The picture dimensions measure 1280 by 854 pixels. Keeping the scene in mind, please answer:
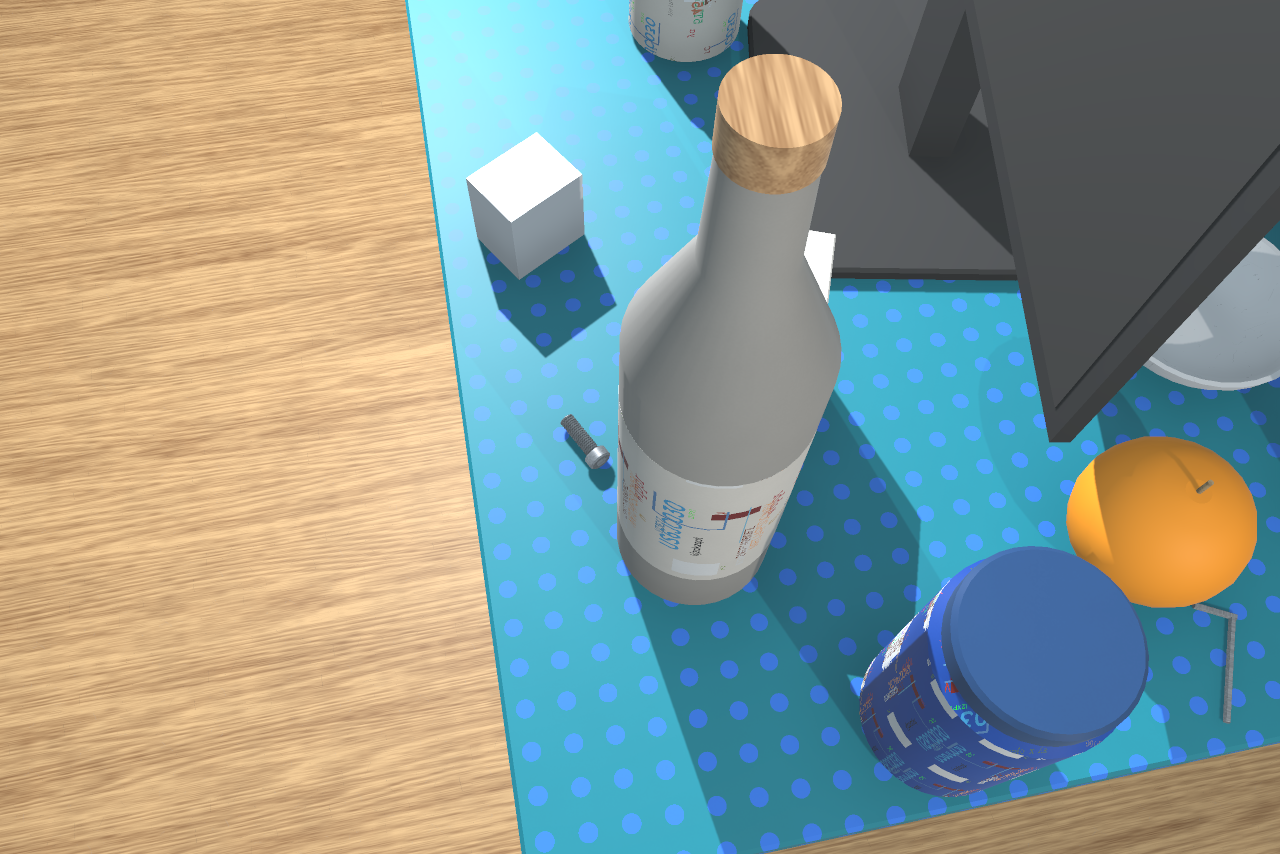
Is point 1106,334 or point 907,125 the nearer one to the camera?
point 1106,334

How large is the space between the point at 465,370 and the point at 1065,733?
345 mm

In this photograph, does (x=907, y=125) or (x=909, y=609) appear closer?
(x=909, y=609)

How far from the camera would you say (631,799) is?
0.463 meters

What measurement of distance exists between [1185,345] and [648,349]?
1.255 feet

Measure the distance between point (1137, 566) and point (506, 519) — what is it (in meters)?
0.296

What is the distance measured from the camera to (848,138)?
62.2 cm

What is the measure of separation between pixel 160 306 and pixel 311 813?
0.776 metres

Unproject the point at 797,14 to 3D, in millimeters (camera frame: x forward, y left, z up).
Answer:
(666, -102, 266)

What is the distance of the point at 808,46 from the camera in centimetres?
65.4

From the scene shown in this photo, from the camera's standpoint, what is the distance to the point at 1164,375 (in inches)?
21.21

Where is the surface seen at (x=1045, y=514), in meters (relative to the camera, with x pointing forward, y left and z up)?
(0.529, -0.208, -0.045)

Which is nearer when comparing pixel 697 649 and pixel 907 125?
pixel 697 649

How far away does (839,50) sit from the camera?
65.3 centimetres

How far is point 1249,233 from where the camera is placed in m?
0.273

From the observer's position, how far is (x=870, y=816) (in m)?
0.463

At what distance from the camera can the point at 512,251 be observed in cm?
56.2
